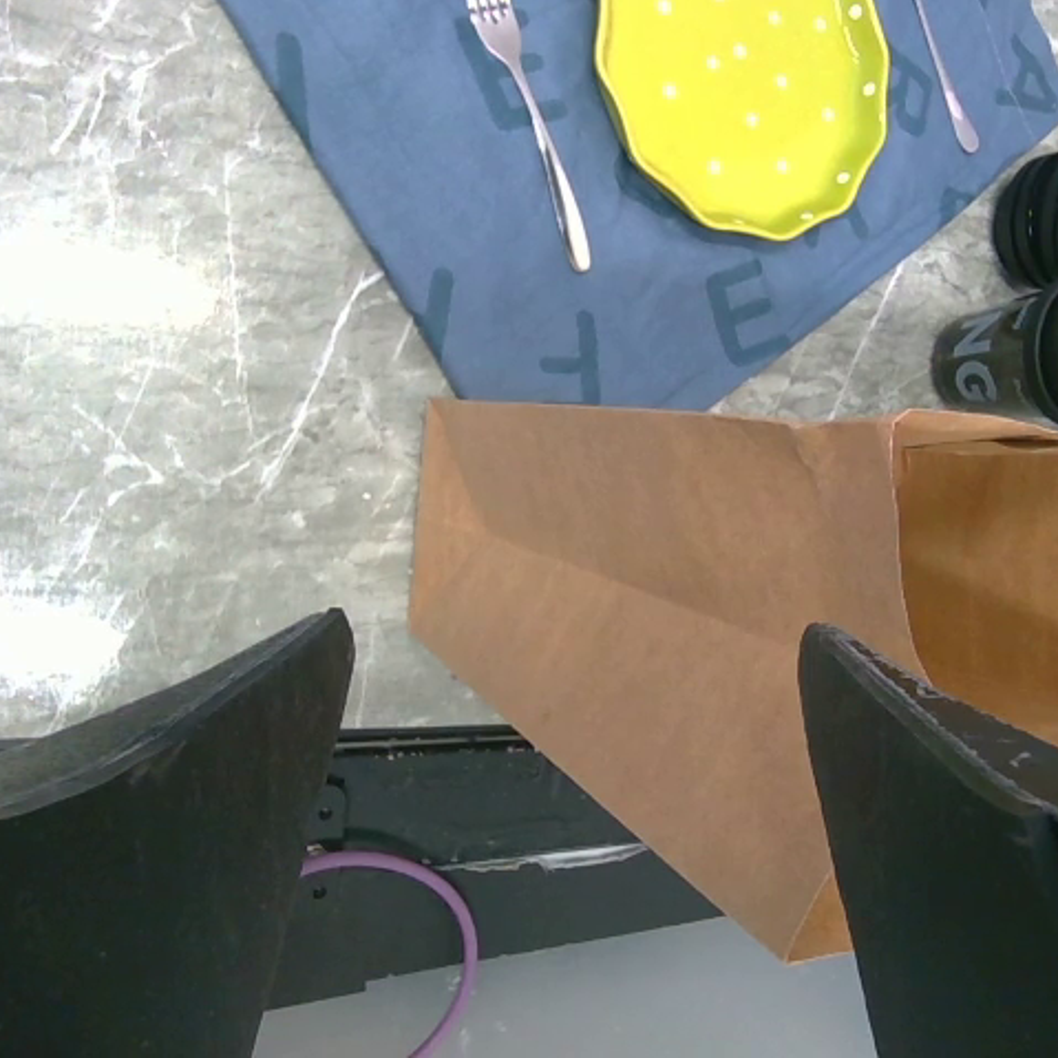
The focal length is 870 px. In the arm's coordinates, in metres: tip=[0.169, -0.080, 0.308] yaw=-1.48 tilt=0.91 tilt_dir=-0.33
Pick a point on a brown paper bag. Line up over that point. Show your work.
Brown paper bag: pixel (626, 570)
Spot straight below the gripper: (305, 526)
Gap right in the image: about 0.069 m
Gap up in the image: about -0.004 m
Image right, in the arm's axes = (cos(yaw), sin(yaw)) = (cos(-1.48), sin(-1.48)) = (0.091, -0.996)
Image up, in the arm's axes = (-sin(yaw), cos(yaw)) = (0.996, 0.091)
Move = gap right * image right + gap up * image up = 0.069 * (0.091, -0.996) + (-0.004) * (0.996, 0.091) = (0.002, -0.069) m
New position = tip + move = (0.169, -0.080) + (0.002, -0.069) = (0.171, -0.149) m
Distance to move = sqrt(0.002^2 + (-0.069)^2) = 0.069 m
Lined up before the move (within 0.02 m)? 0.069 >= 0.02, so no
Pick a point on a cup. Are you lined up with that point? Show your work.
Cup: pixel (1054, 356)
Spot straight below the gripper: (305, 526)
Gap right in the image: about 0.392 m
Gap up in the image: about 0.095 m
Image right, in the arm's axes = (cos(yaw), sin(yaw)) = (cos(-1.48), sin(-1.48)) = (0.091, -0.996)
Image up, in the arm's axes = (-sin(yaw), cos(yaw)) = (0.996, 0.091)
Move = gap right * image right + gap up * image up = 0.392 * (0.091, -0.996) + 0.095 * (0.996, 0.091) = (0.130, -0.382) m
New position = tip + move = (0.169, -0.080) + (0.130, -0.382) = (0.299, -0.462) m
Distance to move = sqrt(0.130^2 + (-0.382)^2) = 0.404 m
Lined up (within 0.02 m)? 0.404 >= 0.02, so no
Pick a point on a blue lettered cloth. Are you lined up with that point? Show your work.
Blue lettered cloth: pixel (411, 118)
Spot straight below the gripper: (305, 526)
Gap right in the image: about 0.049 m
Gap up in the image: about 0.196 m
Image right, in the arm's axes = (cos(yaw), sin(yaw)) = (cos(-1.48), sin(-1.48)) = (0.091, -0.996)
Image up, in the arm's axes = (-sin(yaw), cos(yaw)) = (0.996, 0.091)
Move = gap right * image right + gap up * image up = 0.049 * (0.091, -0.996) + 0.196 * (0.996, 0.091) = (0.200, -0.031) m
New position = tip + move = (0.169, -0.080) + (0.200, -0.031) = (0.369, -0.111) m
Distance to move = sqrt(0.200^2 + (-0.031)^2) = 0.202 m
Lined up (within 0.02 m)? 0.202 >= 0.02, so no
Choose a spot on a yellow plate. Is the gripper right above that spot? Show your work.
Yellow plate: pixel (749, 102)
Spot straight below the gripper: (305, 526)
Gap right in the image: about 0.243 m
Gap up in the image: about 0.239 m
Image right, in the arm's axes = (cos(yaw), sin(yaw)) = (cos(-1.48), sin(-1.48)) = (0.091, -0.996)
Image up, in the arm's axes = (-sin(yaw), cos(yaw)) = (0.996, 0.091)
Move = gap right * image right + gap up * image up = 0.243 * (0.091, -0.996) + 0.239 * (0.996, 0.091) = (0.260, -0.220) m
New position = tip + move = (0.169, -0.080) + (0.260, -0.220) = (0.429, -0.300) m
Distance to move = sqrt(0.260^2 + (-0.220)^2) = 0.341 m
Lined up (within 0.02 m)? 0.341 >= 0.02, so no
